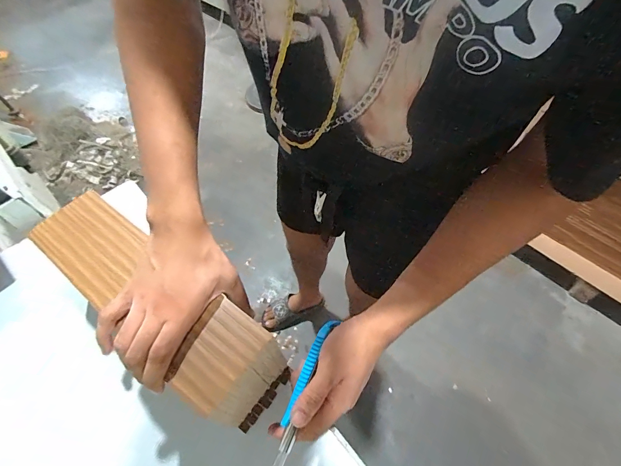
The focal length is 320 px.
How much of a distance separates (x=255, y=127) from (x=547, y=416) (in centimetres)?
217.4

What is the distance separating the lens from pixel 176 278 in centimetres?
32.9

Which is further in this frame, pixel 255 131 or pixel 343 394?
pixel 255 131

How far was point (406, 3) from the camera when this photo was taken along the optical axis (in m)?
0.214

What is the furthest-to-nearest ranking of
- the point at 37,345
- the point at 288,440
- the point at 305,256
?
the point at 305,256, the point at 37,345, the point at 288,440

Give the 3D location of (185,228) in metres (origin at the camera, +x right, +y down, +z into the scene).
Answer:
(-0.133, -0.005, 0.337)

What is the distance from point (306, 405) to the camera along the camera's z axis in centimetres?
32.1

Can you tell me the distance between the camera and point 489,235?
13.65 inches

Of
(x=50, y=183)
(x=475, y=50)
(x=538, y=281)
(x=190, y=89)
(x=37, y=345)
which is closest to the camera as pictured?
(x=475, y=50)

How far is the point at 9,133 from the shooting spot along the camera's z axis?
6.818 ft

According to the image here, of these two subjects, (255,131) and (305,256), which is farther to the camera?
(255,131)

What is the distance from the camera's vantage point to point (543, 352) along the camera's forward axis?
1420 mm

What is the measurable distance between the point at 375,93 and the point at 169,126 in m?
0.214

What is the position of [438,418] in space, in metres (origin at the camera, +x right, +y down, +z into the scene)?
(0.494, 0.715, 1.223)

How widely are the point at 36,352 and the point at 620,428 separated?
1953 mm

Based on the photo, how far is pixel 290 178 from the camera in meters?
0.676

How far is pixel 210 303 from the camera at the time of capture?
1.141 feet

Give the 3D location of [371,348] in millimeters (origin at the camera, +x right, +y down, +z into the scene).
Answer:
(65, 123, 340)

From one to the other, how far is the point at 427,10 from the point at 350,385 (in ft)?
1.089

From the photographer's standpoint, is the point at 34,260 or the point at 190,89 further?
the point at 34,260

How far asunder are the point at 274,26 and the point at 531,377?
1720mm

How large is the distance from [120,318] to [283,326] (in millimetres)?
1039

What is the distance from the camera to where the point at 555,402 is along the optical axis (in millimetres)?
1354
